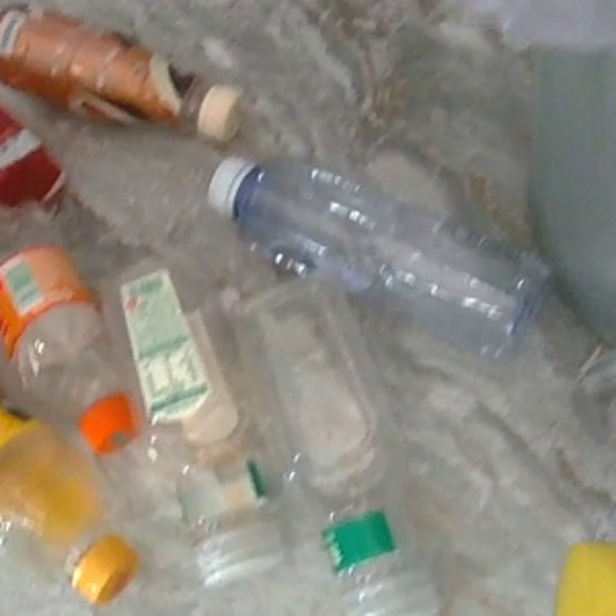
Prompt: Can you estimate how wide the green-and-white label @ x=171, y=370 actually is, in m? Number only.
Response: 0.030

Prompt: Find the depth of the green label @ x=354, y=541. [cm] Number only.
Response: 34.4

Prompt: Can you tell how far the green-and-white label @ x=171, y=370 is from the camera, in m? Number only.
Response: 0.384

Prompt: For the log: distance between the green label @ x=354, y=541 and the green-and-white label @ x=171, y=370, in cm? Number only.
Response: 11.4

